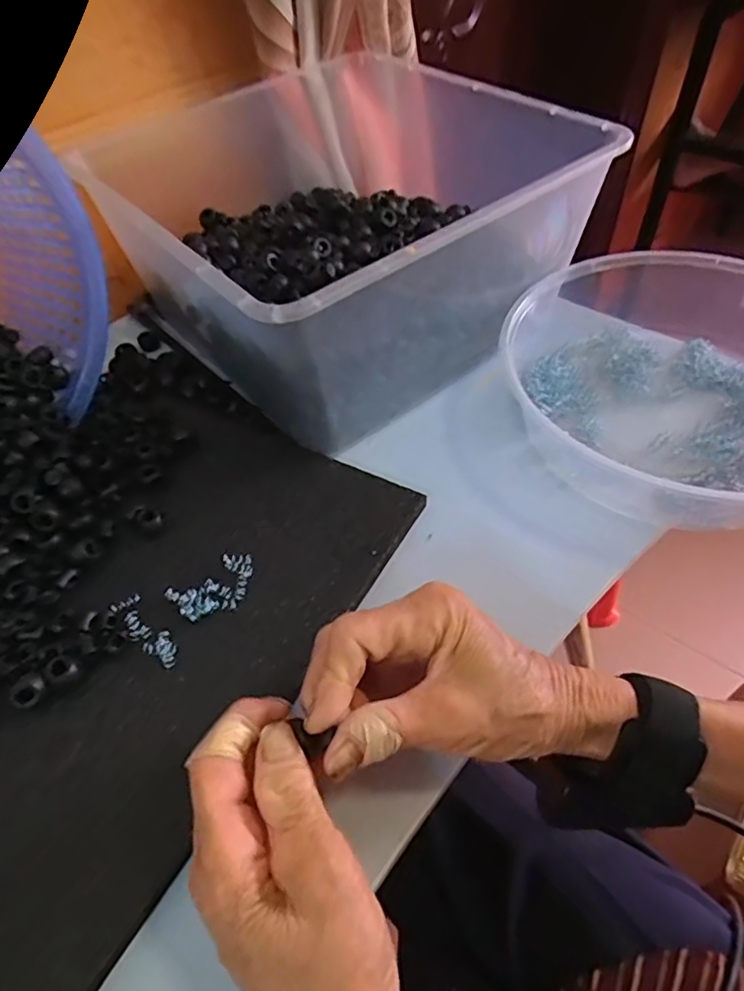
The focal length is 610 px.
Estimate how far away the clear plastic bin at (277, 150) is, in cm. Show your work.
Opposite edges: (228, 379), (620, 124)
Real size ~ 37.0 cm
Size in pixels = sqrt((620 - 228)**2 + (379 - 124)**2) = 468 px
Distance from the camera = focal length * real size / size in pixels = 610 * 37.0 / 468 = 48.2 cm
